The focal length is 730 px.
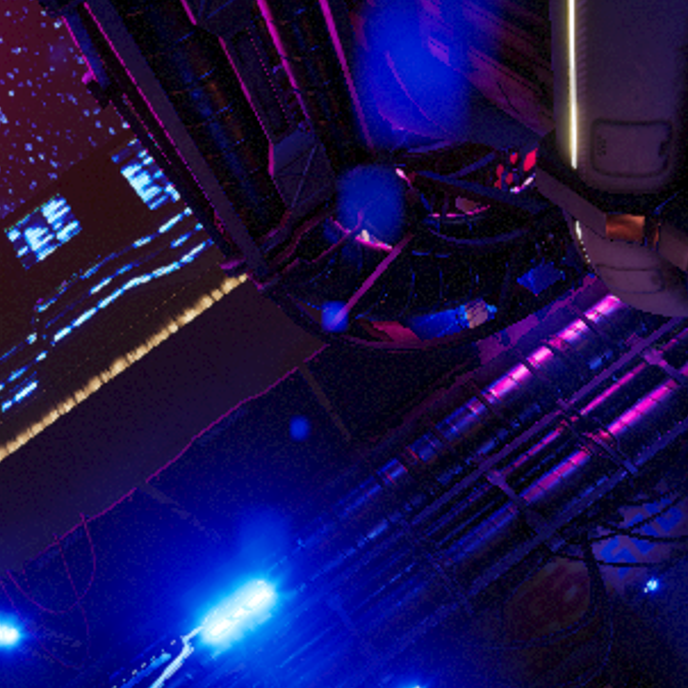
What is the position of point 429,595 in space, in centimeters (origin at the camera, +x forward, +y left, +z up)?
(1724, -202, -607)

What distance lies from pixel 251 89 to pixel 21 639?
1461cm

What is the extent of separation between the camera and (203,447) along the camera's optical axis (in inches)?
627

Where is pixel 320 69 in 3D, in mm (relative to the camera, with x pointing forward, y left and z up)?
(8899, 305, 3251)

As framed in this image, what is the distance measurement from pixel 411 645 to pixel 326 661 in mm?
2095

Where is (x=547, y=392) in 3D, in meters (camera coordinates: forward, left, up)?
(19.34, -5.32, -1.35)

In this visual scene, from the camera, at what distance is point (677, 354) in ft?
64.3

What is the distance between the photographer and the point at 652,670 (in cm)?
2551

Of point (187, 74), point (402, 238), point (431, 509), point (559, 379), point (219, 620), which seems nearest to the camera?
point (219, 620)

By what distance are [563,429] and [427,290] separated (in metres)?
8.03

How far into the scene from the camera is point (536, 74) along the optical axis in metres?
7.42

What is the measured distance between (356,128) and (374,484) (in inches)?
448

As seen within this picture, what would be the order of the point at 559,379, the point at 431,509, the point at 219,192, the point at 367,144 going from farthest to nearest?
the point at 559,379 > the point at 431,509 > the point at 367,144 > the point at 219,192

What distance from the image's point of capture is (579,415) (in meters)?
18.4

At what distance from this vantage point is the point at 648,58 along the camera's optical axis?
5190mm

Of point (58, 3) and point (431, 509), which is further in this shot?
point (431, 509)

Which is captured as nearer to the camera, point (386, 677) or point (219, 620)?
point (219, 620)

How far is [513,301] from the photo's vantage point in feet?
48.6

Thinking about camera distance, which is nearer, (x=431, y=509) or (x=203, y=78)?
(x=203, y=78)

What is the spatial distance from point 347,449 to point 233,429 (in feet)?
13.7

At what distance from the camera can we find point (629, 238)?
21.4 ft

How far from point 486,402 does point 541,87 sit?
40.2ft

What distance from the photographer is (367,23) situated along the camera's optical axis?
8647mm
